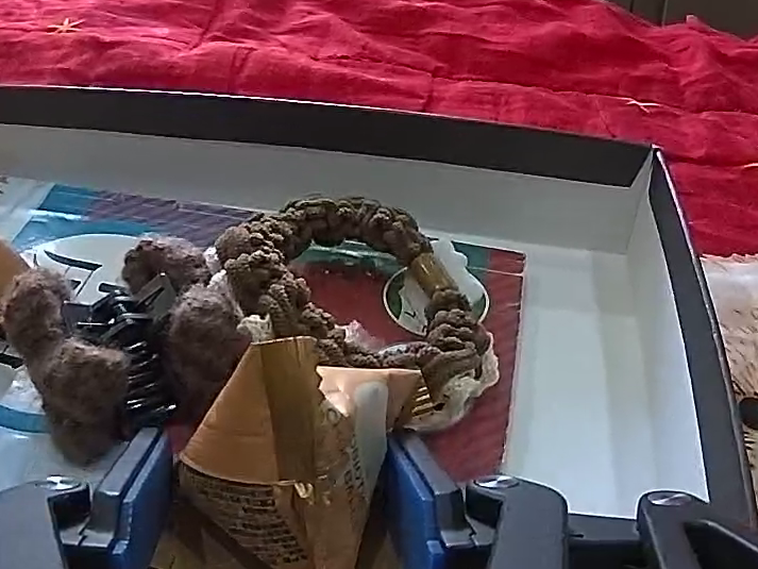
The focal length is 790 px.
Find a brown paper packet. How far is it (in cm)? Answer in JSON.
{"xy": [282, 462], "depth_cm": 12.3}
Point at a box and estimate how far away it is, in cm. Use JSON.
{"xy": [624, 404], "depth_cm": 18.2}
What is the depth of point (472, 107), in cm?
31.8
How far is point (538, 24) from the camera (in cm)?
38.3
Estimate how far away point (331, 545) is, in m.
0.12
